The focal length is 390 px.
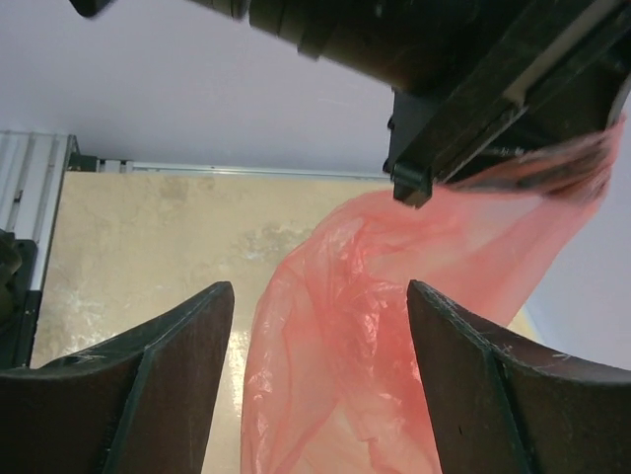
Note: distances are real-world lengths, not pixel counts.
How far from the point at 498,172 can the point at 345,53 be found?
79 millimetres

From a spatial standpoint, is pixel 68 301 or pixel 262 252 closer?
pixel 68 301

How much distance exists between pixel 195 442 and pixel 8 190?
58.1cm

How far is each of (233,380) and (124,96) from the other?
1.409 feet

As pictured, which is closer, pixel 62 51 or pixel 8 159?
pixel 62 51

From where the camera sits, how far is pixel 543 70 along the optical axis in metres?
0.091

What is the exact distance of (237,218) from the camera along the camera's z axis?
602mm

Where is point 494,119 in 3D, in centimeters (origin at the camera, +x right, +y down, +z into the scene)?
(4.8, -3.5, 10.9)

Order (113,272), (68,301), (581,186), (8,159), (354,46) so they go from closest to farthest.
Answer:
1. (354,46)
2. (581,186)
3. (68,301)
4. (113,272)
5. (8,159)

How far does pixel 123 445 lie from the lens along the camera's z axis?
0.069 metres

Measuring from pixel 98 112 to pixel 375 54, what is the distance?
601 mm

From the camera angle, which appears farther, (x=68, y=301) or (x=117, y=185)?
(x=117, y=185)

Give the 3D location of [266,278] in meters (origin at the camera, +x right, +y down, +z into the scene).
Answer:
(-0.081, 0.051, 0.555)

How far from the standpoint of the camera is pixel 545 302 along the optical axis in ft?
2.160

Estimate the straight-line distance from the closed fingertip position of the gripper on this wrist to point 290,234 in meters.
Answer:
0.468

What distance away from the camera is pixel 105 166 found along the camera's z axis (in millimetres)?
614

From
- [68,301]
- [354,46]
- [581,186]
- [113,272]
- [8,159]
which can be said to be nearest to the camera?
[354,46]

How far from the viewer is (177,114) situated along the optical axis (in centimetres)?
60.1

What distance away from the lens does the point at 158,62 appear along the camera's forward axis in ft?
1.734

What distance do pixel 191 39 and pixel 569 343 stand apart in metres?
0.727

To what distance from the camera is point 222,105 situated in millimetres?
604

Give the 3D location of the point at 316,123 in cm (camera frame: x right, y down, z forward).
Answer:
(-1.1, -20.7, 67.6)

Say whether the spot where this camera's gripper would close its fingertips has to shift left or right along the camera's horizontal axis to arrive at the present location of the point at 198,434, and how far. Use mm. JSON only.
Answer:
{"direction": "left", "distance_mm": 34}

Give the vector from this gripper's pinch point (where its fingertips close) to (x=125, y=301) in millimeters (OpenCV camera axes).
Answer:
(-245, 55, 332)

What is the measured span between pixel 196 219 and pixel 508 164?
50.6cm

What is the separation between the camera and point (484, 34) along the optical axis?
86mm

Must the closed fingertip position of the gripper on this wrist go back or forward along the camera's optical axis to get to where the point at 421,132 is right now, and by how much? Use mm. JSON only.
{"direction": "back", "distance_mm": 40}
